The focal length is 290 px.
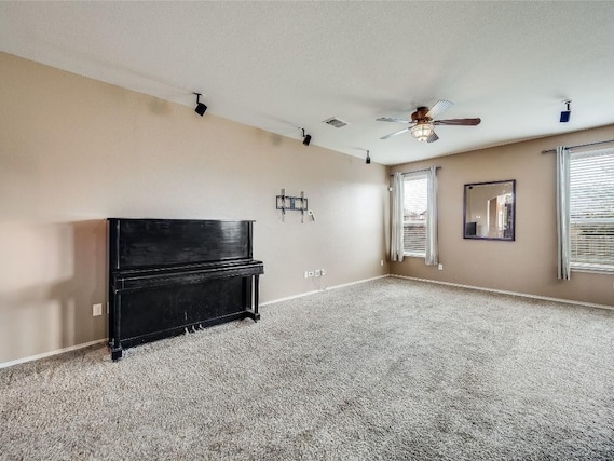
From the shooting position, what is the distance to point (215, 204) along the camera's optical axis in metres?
3.74

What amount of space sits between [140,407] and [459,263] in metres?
5.30

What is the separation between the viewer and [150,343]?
2.91 m

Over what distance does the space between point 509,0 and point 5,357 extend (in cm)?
460

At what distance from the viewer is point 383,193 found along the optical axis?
6.31 meters

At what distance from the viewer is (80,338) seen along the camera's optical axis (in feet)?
9.26

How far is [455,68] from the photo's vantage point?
2.50 m

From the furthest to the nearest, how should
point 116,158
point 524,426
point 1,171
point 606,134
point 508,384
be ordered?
point 606,134
point 116,158
point 1,171
point 508,384
point 524,426

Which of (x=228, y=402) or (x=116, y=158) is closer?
(x=228, y=402)

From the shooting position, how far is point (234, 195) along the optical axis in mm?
3923

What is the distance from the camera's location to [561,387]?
6.59 ft

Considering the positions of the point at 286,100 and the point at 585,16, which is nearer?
the point at 585,16

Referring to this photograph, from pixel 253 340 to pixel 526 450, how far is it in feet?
7.46

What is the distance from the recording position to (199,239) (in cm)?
329

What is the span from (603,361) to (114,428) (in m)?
3.75

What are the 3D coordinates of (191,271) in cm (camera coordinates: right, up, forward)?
(-119, -42, 300)

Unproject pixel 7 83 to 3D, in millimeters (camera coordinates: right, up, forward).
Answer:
(-2489, 1221, 2488)

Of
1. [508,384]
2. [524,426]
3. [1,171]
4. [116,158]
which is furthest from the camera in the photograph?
[116,158]

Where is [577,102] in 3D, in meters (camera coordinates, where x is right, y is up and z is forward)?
(3.09, 1.46, 3.11)

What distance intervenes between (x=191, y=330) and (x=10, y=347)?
1.41 metres

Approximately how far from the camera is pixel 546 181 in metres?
4.33

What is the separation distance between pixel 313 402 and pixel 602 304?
15.2 ft

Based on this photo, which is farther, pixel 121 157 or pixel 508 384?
pixel 121 157
